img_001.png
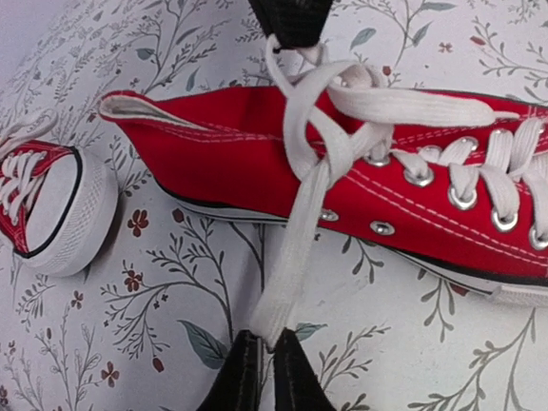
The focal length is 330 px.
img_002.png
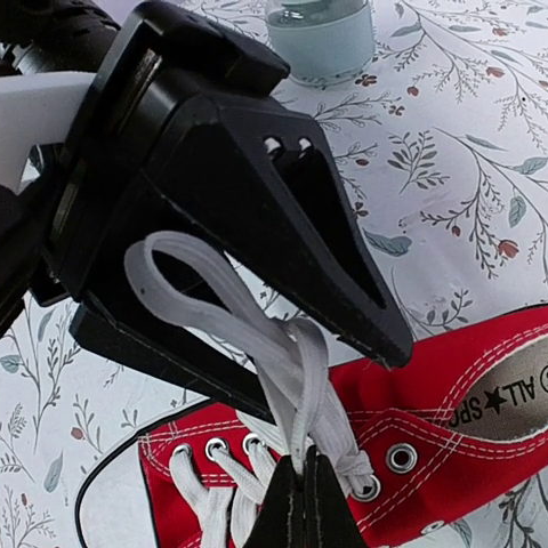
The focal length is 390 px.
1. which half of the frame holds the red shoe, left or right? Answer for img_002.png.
Right
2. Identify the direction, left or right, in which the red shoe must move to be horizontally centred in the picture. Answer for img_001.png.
Right
